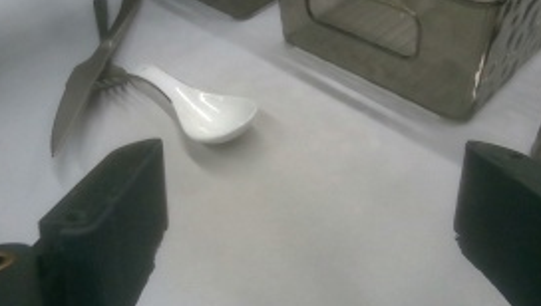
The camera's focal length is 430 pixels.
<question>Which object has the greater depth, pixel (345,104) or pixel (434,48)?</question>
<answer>pixel (345,104)</answer>
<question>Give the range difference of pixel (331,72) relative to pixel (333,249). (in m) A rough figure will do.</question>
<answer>0.09</answer>
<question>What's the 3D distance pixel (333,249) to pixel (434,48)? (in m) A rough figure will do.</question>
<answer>0.12</answer>
